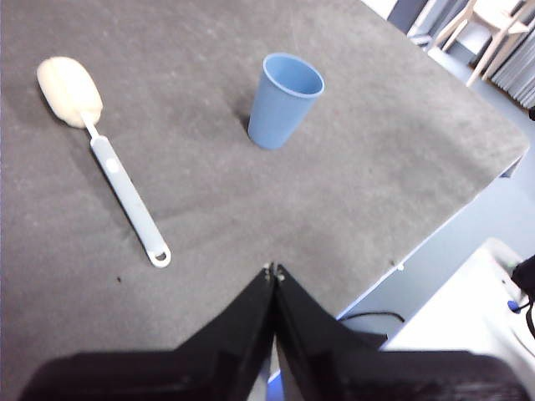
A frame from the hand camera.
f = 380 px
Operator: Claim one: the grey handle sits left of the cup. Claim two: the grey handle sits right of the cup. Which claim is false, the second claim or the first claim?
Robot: the second claim
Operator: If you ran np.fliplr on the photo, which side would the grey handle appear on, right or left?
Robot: right
